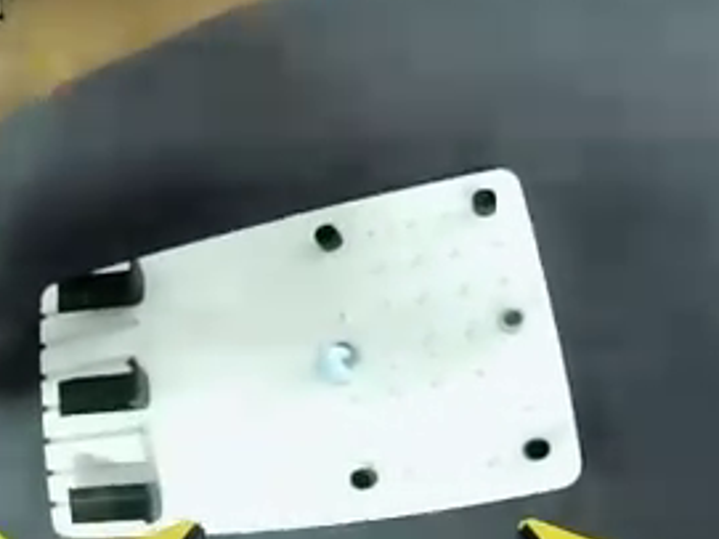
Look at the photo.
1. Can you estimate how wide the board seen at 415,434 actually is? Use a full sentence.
Measured across, the board seen at 415,434 comes to 16 centimetres.
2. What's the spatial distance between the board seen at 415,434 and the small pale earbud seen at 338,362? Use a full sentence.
A string stretched from the board seen at 415,434 to the small pale earbud seen at 338,362 would measure 5 centimetres.
